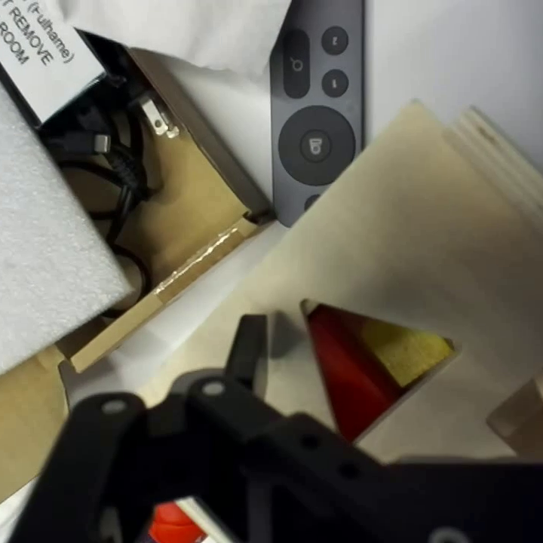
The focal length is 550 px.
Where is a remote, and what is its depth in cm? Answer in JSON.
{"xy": [317, 55], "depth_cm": 27.0}
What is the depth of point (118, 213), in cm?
28.4
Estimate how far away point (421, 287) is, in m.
0.15
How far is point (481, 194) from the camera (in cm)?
14.1
